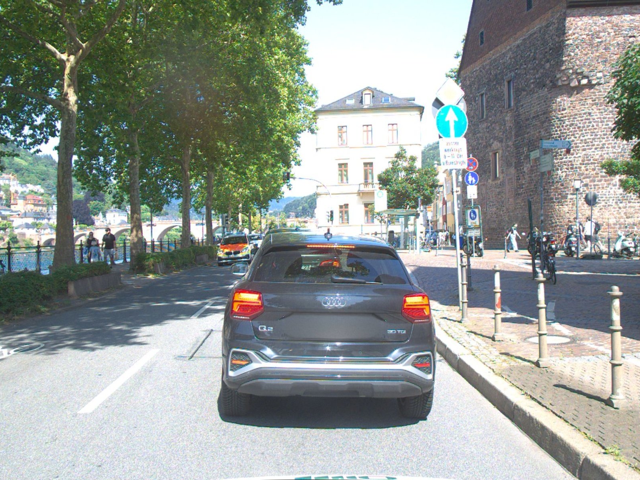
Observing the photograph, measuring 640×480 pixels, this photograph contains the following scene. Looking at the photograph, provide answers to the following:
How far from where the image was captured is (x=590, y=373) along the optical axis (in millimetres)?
6174

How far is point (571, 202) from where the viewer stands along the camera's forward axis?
3969cm

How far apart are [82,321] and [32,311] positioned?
188 cm

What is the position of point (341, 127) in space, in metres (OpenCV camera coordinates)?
(2.34, -11.47, 69.22)

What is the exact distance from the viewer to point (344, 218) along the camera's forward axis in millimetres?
69195

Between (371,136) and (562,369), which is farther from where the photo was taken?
(371,136)

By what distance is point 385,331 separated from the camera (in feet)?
16.4

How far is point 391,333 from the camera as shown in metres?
4.97

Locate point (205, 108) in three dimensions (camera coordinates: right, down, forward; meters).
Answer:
(-6.24, -6.81, 34.98)

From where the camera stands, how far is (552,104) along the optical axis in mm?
40635

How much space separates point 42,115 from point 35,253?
5194 millimetres

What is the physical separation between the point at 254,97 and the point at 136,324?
17.7 meters

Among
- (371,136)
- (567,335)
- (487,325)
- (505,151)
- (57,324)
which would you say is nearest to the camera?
(567,335)

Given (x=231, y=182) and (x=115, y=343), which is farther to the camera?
(x=231, y=182)

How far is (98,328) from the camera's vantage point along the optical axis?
10.9 meters

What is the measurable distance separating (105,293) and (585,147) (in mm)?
31207

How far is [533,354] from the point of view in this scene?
23.3 ft

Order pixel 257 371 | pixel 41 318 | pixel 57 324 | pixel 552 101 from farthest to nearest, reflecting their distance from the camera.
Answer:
pixel 552 101, pixel 41 318, pixel 57 324, pixel 257 371

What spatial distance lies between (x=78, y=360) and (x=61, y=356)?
446 millimetres

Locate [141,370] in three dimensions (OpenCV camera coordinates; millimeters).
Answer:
(-1990, 1389, 7186)

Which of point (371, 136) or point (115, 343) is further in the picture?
point (371, 136)

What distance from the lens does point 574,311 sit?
1035 cm

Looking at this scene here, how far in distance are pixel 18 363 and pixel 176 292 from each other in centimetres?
942
